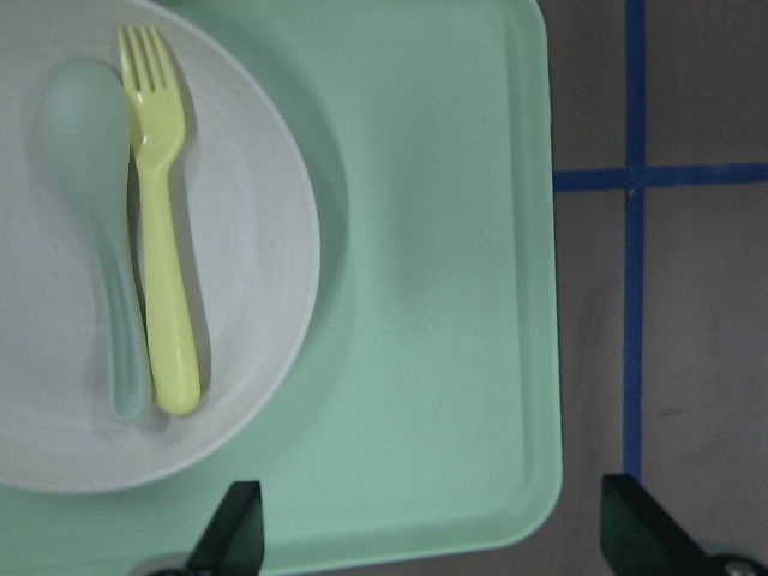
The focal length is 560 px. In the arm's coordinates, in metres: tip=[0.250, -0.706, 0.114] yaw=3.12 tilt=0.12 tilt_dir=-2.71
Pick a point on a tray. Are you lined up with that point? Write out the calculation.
Tray: at (444, 301)
Where the gripper would land: (389, 398)
Error right in the image: about 0.028 m
Error up in the image: about 0.047 m
Image right, in the arm's axes = (cos(yaw), sin(yaw)) = (cos(3.12), sin(3.12)) = (-1.000, 0.022)
Image up, in the arm's axes = (-sin(yaw), cos(yaw)) = (-0.022, -1.000)
Move = error right * image right + error up * image up = 0.028 * (-1.000, 0.022) + 0.047 * (-0.022, -1.000) = (-0.029, -0.046) m
Goal = tip + move = (0.250, -0.706) + (-0.029, -0.046) = (0.221, -0.752) m
Distance to move = sqrt((-0.029)^2 + (-0.046)^2) = 0.054 m
Lined up (within 0.02 m)? 0.054 >= 0.02, so no
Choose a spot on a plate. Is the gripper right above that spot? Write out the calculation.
Plate: at (246, 276)
Where the gripper would land: (389, 398)
Error right in the image: about -0.064 m
Error up in the image: about 0.061 m
Image right, in the arm's axes = (cos(yaw), sin(yaw)) = (cos(3.12), sin(3.12)) = (-1.000, 0.022)
Image up, in the arm's axes = (-sin(yaw), cos(yaw)) = (-0.022, -1.000)
Move = error right * image right + error up * image up = -0.064 * (-1.000, 0.022) + 0.061 * (-0.022, -1.000) = (0.063, -0.062) m
Goal = tip + move = (0.250, -0.706) + (0.063, -0.062) = (0.313, -0.768) m
Distance to move = sqrt(0.063^2 + (-0.062)^2) = 0.088 m
Lined up (within 0.02 m)? 0.088 >= 0.02, so no
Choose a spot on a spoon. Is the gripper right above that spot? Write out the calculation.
Spoon: at (97, 180)
Where the gripper would land: (389, 398)
Error right in the image: about -0.123 m
Error up in the image: about 0.103 m
Image right, in the arm's axes = (cos(yaw), sin(yaw)) = (cos(3.12), sin(3.12)) = (-1.000, 0.022)
Image up, in the arm's axes = (-sin(yaw), cos(yaw)) = (-0.022, -1.000)
Move = error right * image right + error up * image up = -0.123 * (-1.000, 0.022) + 0.103 * (-0.022, -1.000) = (0.121, -0.106) m
Goal = tip + move = (0.250, -0.706) + (0.121, -0.106) = (0.371, -0.812) m
Distance to move = sqrt(0.121^2 + (-0.106)^2) = 0.161 m
Lined up (within 0.02 m)? 0.161 >= 0.02, so no
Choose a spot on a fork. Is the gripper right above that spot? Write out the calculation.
Fork: at (162, 240)
Where the gripper would land: (389, 398)
Error right in the image: about -0.099 m
Error up in the image: about 0.077 m
Image right, in the arm's axes = (cos(yaw), sin(yaw)) = (cos(3.12), sin(3.12)) = (-1.000, 0.022)
Image up, in the arm's axes = (-sin(yaw), cos(yaw)) = (-0.022, -1.000)
Move = error right * image right + error up * image up = -0.099 * (-1.000, 0.022) + 0.077 * (-0.022, -1.000) = (0.097, -0.079) m
Goal = tip + move = (0.250, -0.706) + (0.097, -0.079) = (0.347, -0.785) m
Distance to move = sqrt(0.097^2 + (-0.079)^2) = 0.125 m
Lined up (within 0.02 m)? 0.125 >= 0.02, so no
